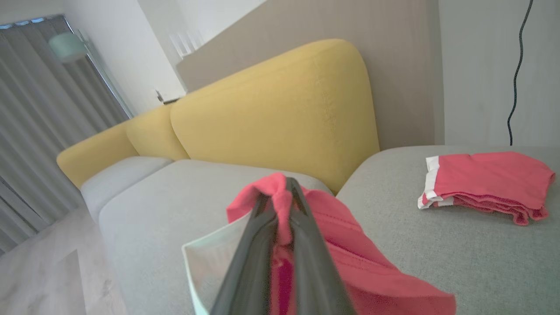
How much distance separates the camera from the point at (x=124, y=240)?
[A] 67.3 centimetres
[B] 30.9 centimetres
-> A
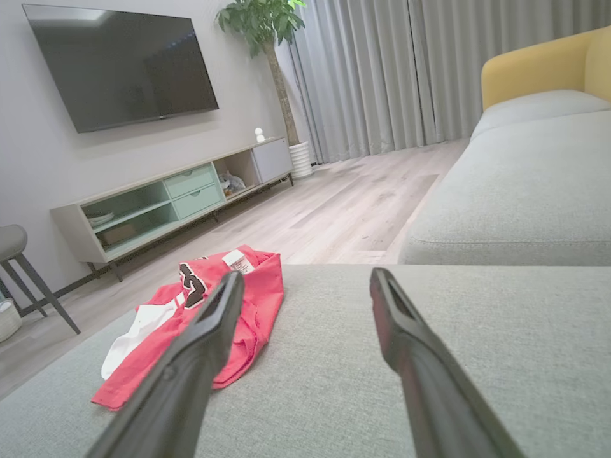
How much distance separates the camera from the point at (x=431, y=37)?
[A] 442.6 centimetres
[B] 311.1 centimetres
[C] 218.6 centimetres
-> B
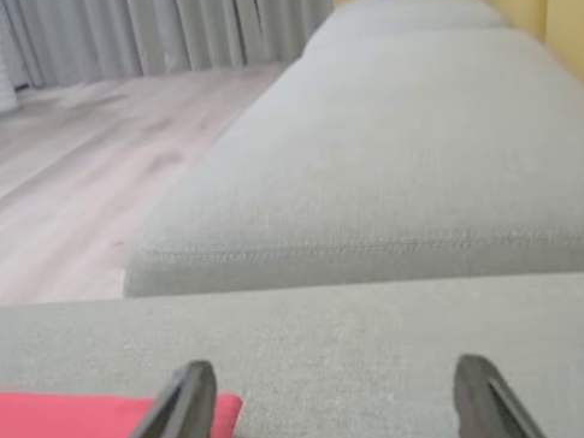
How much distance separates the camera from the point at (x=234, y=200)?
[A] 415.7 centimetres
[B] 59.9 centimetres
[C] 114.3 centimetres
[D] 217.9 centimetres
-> B
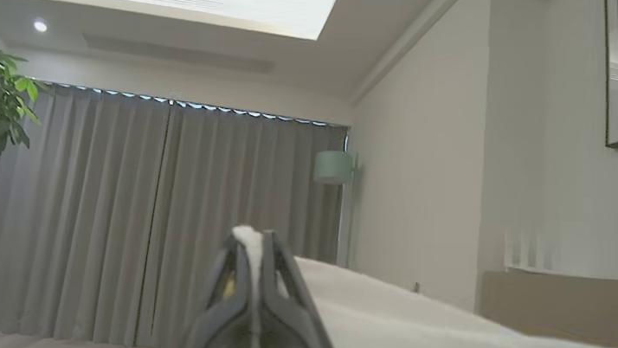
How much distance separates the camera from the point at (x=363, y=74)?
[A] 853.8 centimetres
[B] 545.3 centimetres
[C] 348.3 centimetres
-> C
